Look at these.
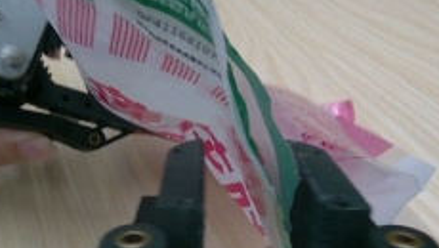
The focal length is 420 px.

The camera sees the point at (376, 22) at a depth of 34.7 cm.
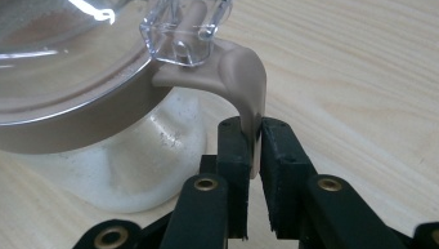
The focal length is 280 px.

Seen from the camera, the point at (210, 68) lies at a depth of 8.3 cm.
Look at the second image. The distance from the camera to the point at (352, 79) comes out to 18.3 cm.
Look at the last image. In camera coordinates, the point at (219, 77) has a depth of 8.2 cm.
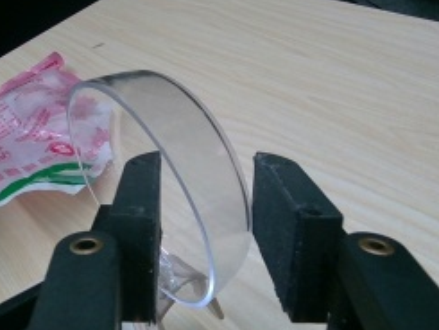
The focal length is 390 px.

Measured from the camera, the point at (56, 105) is 33.3 cm away.
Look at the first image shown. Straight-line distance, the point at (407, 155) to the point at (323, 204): 20.8 cm.
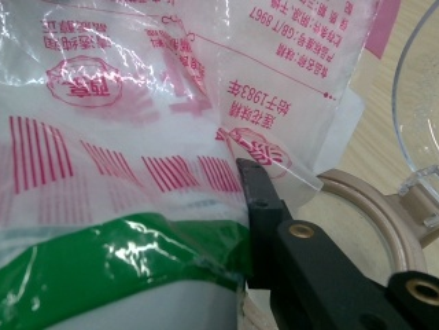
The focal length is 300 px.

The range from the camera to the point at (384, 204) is 12.4 cm.
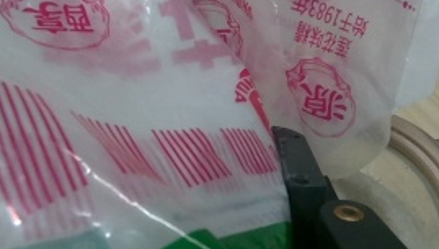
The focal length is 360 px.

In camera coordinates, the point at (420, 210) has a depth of 19.0 cm.
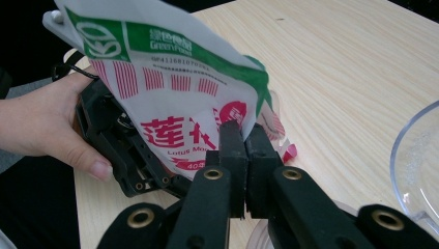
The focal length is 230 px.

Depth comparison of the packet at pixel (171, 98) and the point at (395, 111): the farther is the point at (395, 111).
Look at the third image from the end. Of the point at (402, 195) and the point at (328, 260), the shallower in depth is the point at (328, 260).
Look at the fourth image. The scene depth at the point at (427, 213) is 11.7 cm.
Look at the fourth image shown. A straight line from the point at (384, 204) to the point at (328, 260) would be 7.7 cm long.
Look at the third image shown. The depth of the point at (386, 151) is 31.5 cm.
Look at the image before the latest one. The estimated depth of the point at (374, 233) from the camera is 6.4 cm.
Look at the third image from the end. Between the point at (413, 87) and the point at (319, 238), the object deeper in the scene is the point at (413, 87).
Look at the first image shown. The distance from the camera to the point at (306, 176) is 8.8 cm.
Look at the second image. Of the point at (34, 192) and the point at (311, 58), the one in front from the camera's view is the point at (34, 192).
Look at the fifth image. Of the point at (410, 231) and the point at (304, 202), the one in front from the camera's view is the point at (304, 202).
